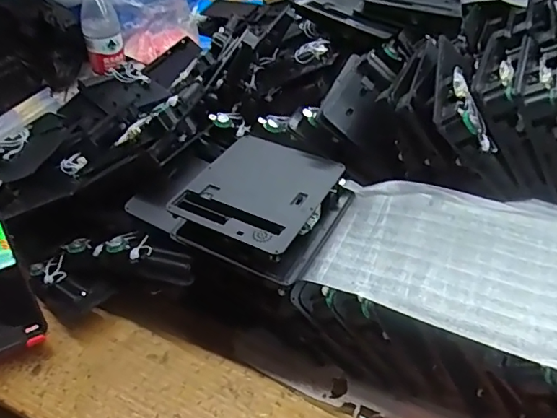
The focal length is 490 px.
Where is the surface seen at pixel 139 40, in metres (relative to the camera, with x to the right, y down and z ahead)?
(-0.269, -0.325, 0.930)

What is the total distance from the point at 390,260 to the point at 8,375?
35.1 centimetres

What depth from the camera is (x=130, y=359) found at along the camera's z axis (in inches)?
17.39

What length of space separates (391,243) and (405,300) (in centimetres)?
6.0

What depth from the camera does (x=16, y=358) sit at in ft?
1.412

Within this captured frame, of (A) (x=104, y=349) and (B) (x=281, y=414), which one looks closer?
(B) (x=281, y=414)

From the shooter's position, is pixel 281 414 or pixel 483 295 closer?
pixel 483 295

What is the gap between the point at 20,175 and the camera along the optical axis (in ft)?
1.917

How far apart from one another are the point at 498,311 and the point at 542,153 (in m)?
0.156

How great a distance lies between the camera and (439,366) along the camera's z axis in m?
0.368

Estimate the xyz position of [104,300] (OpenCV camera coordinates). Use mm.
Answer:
(-167, 88, 456)

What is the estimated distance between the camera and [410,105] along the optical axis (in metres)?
0.429

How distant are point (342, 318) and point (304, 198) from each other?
0.349ft

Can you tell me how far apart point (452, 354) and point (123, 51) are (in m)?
0.762

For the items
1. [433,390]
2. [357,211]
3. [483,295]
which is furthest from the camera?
[357,211]

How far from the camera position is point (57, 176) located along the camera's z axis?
571 mm

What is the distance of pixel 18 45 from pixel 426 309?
2.490 ft

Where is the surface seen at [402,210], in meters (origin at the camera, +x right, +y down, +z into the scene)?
(0.105, 0.002, 0.422)

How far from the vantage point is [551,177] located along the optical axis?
42.2 cm

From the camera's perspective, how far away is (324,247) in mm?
412

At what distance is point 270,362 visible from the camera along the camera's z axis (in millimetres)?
448

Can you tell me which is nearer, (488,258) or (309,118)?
(488,258)

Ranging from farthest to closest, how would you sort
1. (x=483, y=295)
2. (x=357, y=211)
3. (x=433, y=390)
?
(x=357, y=211), (x=433, y=390), (x=483, y=295)
